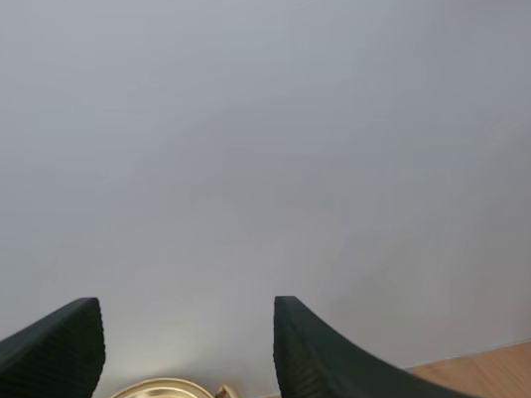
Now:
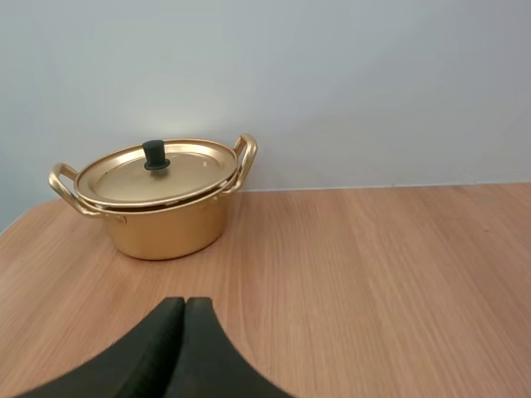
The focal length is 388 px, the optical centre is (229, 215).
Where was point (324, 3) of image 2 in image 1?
[284, 251]
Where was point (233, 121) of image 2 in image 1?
[209, 353]
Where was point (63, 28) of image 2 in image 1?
[11, 308]
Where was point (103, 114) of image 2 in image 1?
hidden
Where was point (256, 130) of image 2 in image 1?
[233, 356]
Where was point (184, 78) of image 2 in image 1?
[152, 329]
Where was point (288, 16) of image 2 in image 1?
[250, 266]
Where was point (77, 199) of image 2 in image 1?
out of view
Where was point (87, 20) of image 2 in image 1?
[39, 298]
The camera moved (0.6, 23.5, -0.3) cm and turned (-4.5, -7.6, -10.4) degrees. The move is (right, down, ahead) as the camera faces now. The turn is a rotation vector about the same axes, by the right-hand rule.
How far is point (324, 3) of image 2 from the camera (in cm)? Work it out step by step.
In image 1: (284, 251)
Lens distortion: small
Corrected for the turn = (284, 251) rotated by (4.5, 7.6, 10.4) degrees = (332, 235)
Disparity in y = 235 − 3 = 232 px
Pixels from centre = 235 − 215 = 20 px
Depth = (focal length × move down − pixels from centre × move ahead) / disparity = (388 × 23.5 − 20 × (-0.3)) / 232 = (9118 − (-6)) / 232 = 9124 / 232 = 39.3 cm
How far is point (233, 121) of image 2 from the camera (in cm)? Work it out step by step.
In image 1: (209, 353)
Lens distortion: small
Corrected for the turn = (209, 353) rotated by (4.5, 7.6, 10.4) degrees = (239, 318)
Disparity in y = 318 − 121 = 197 px
Pixels from centre = 318 − 215 = 103 px
Depth = (focal length × move down − pixels from centre × move ahead) / disparity = (388 × 23.5 − 103 × (-0.3)) / 197 = (9118 − (-30.9)) / 197 = 9148.9 / 197 = 46.4 cm
